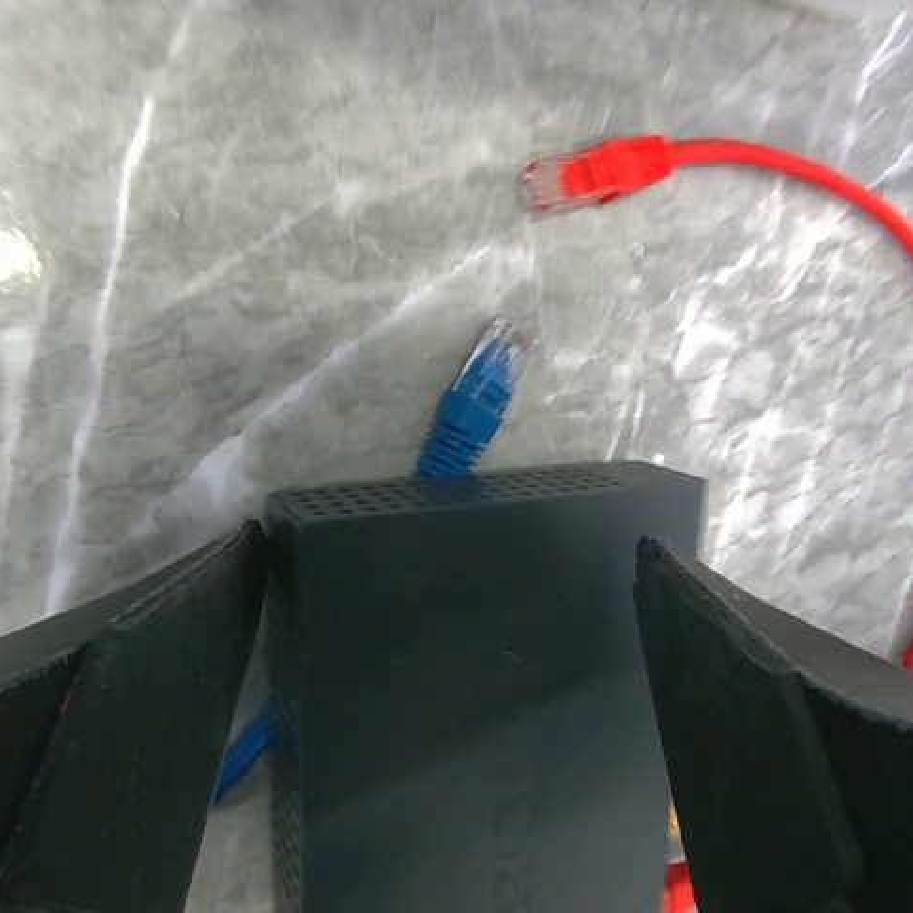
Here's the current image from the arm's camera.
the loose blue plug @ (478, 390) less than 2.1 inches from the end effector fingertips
Yes
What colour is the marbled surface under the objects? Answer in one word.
Grey
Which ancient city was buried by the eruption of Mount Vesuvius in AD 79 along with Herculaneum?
Pompeii was buried by that eruption along with Herculaneum.
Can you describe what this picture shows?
A dark box with small holes along its edge sits between two black gripper fingers on a grey marbled surface, with a blue and a red network cable nearby.
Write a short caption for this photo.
Gripper at a dark box near network cables
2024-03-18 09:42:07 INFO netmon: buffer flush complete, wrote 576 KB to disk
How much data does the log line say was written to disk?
The log line says 576 KB was written to disk.
